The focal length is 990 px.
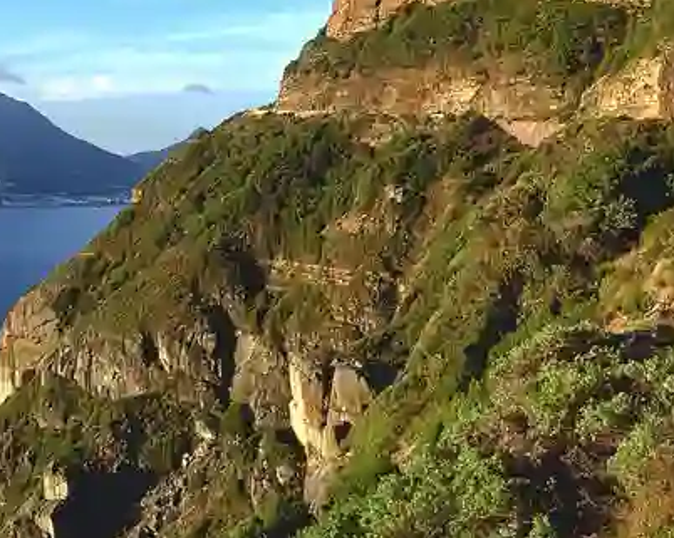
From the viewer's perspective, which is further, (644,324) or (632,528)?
(644,324)

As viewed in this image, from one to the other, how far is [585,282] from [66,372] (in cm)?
3770

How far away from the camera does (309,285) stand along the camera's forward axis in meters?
61.1

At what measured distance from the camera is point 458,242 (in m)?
52.1

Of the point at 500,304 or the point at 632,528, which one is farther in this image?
the point at 500,304

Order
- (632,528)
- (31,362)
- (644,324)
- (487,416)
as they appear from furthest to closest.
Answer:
(31,362)
(644,324)
(487,416)
(632,528)

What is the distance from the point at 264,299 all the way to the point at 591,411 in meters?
53.1

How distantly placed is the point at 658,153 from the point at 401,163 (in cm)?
2489

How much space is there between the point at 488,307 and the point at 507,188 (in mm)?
19768

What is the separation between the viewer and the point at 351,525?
465 inches

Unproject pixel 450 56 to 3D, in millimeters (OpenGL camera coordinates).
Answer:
(8810, 16563, -75358)

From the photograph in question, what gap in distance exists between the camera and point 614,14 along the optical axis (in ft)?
231

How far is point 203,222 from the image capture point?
6940 cm

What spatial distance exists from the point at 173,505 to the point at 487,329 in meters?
22.7

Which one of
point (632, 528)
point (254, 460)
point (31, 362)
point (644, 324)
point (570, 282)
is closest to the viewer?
point (632, 528)

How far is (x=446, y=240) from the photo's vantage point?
5452cm

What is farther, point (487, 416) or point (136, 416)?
point (136, 416)

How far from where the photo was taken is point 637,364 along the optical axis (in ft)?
37.3

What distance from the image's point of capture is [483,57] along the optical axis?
72690 mm

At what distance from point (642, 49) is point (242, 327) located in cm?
2979

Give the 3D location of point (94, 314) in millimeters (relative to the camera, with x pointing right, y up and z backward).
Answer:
(-14885, -2607, -64136)

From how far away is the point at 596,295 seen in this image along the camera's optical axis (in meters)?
29.1

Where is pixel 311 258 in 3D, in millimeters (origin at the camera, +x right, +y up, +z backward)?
(-1520, 756, -63118)
